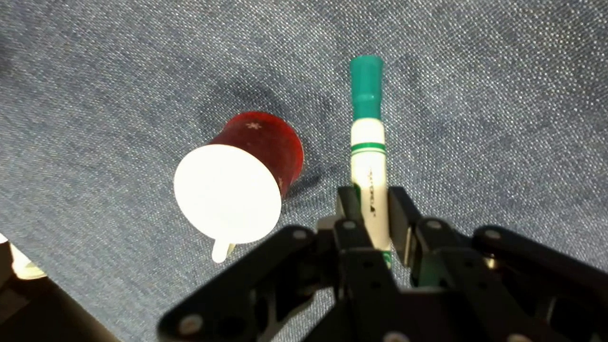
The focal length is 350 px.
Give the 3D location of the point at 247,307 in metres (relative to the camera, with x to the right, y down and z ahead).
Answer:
(-0.015, 0.035, 0.089)

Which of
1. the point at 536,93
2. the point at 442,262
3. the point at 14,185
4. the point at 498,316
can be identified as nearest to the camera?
the point at 498,316

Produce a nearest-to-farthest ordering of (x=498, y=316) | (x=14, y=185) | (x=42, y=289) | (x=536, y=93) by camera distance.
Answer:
(x=498, y=316), (x=536, y=93), (x=14, y=185), (x=42, y=289)

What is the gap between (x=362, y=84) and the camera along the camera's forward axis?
0.611 feet

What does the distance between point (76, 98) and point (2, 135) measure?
0.127m

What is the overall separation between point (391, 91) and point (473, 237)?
21.0 centimetres

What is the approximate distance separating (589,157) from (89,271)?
2.005 ft

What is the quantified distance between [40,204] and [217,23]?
13.75 inches

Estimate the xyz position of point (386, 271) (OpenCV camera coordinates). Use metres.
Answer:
(0.022, 0.027, 0.095)

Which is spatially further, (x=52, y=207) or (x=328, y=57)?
(x=52, y=207)

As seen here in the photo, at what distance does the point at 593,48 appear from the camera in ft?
0.884

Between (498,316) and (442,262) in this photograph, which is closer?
(498,316)

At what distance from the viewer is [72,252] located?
19.14 inches

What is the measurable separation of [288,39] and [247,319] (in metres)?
0.268

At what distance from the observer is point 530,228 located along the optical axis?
1.132 feet

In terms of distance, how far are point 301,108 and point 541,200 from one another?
0.244 meters

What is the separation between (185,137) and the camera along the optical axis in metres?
0.369

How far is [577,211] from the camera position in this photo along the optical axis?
329 millimetres

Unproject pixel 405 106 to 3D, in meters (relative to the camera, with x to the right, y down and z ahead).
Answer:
(0.088, -0.060, 0.314)

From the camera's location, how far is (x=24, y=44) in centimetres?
35.6

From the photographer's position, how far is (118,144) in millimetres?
388

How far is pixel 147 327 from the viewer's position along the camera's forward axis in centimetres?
53.4

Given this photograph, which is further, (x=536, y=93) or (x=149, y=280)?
(x=149, y=280)
